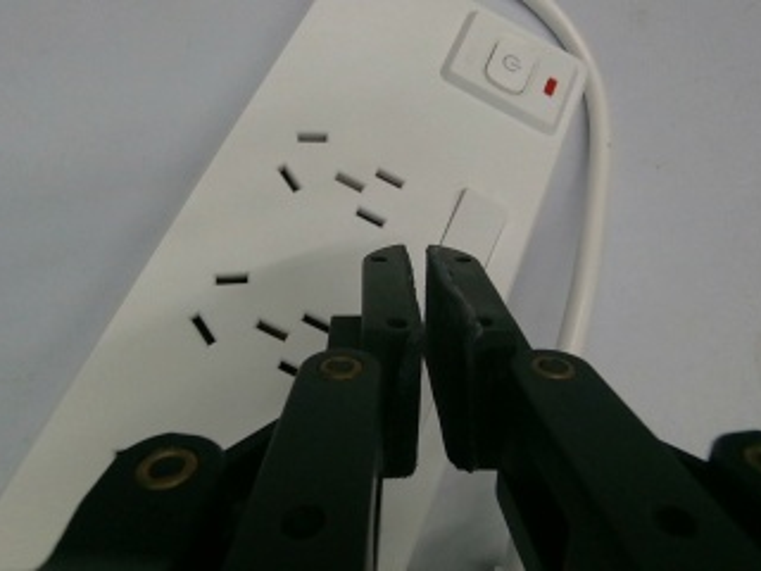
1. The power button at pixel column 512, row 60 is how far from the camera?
Maybe 6.1 inches.
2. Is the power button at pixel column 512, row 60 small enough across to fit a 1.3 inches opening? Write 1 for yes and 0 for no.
1
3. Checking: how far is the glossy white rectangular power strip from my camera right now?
5.6 inches.
